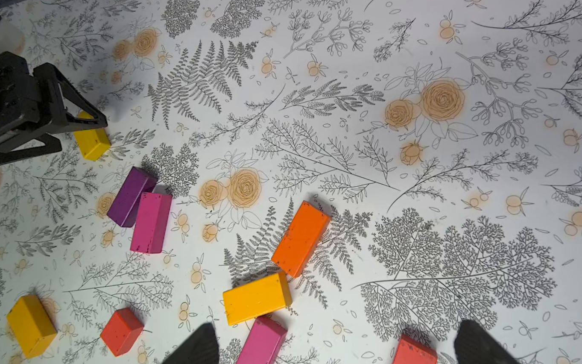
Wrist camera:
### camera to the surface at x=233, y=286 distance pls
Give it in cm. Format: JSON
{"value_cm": 30.3}

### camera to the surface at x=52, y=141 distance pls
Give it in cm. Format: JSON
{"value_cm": 39.7}

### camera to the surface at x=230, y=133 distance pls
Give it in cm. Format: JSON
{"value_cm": 33.8}

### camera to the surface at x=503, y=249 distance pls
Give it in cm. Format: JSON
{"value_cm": 21.2}

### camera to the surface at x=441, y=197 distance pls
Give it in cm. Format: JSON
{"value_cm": 23.8}

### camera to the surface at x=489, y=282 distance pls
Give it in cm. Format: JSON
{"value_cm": 21.2}

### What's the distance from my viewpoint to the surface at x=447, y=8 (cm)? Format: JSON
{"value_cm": 26.4}

